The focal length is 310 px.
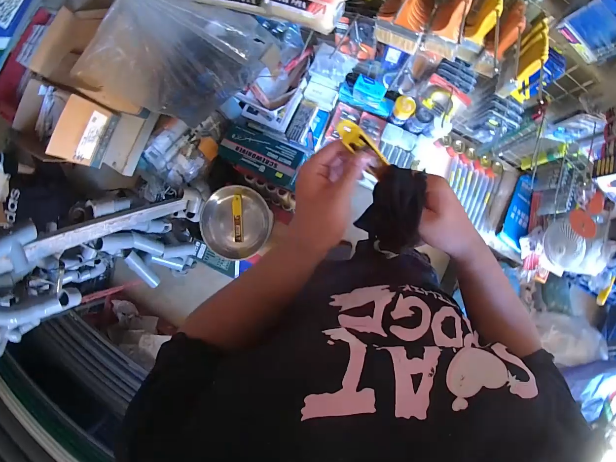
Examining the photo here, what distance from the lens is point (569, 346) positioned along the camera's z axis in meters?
0.962

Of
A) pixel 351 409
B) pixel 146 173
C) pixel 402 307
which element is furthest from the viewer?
pixel 146 173

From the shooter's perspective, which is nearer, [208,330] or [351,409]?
[351,409]

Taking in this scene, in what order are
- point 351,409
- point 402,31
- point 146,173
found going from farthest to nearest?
1. point 146,173
2. point 402,31
3. point 351,409

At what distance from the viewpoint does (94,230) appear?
0.573 m

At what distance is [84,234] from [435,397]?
27.51 inches

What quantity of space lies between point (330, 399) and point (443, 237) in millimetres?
228

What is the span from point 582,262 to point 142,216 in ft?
5.014

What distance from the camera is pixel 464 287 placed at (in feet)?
1.181

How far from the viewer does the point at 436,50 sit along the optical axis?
1.605ft

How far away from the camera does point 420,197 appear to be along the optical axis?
12.98 inches

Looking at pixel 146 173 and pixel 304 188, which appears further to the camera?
pixel 146 173

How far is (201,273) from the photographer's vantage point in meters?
1.681

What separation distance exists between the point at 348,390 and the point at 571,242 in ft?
3.532

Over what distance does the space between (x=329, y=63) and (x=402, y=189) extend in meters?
0.647

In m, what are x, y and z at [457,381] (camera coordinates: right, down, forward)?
(0.125, 0.132, 0.215)

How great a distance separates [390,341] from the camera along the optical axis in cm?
26.2

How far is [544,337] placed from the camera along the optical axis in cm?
101.0

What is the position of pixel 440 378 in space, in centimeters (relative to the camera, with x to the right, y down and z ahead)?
(11.0, 12.9, 22.0)

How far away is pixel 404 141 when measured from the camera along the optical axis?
100.7 centimetres

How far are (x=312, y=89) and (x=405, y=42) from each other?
0.570 m

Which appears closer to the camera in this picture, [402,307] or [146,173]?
[402,307]

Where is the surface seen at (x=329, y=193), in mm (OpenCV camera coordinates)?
(23, -42, 333)
